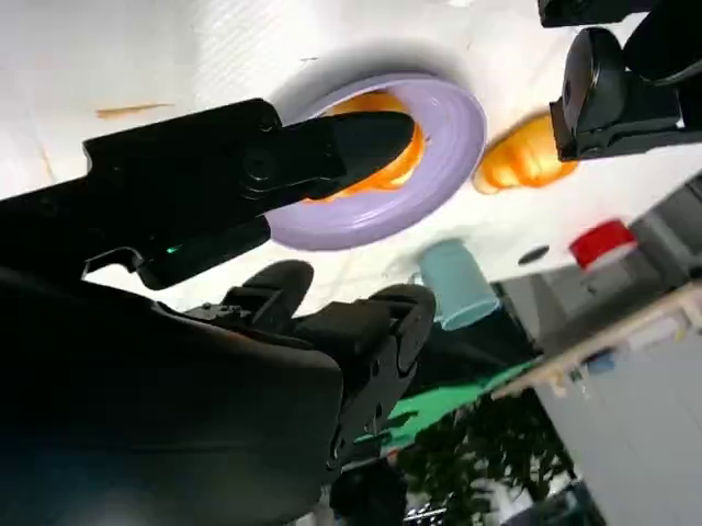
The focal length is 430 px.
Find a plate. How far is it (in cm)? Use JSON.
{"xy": [443, 152], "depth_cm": 37.7}
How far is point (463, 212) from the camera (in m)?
0.502
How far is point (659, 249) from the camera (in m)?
1.525
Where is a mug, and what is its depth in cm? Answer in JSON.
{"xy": [455, 284], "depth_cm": 52.9}
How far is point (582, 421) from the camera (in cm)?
207.5
